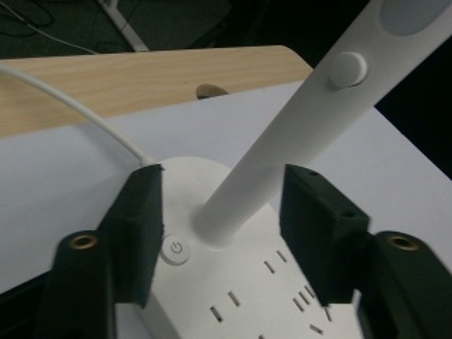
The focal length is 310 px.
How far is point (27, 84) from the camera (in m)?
0.224
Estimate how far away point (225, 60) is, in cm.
39.8
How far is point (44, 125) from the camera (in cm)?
23.0
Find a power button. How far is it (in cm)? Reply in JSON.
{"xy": [175, 245], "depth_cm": 15.5}
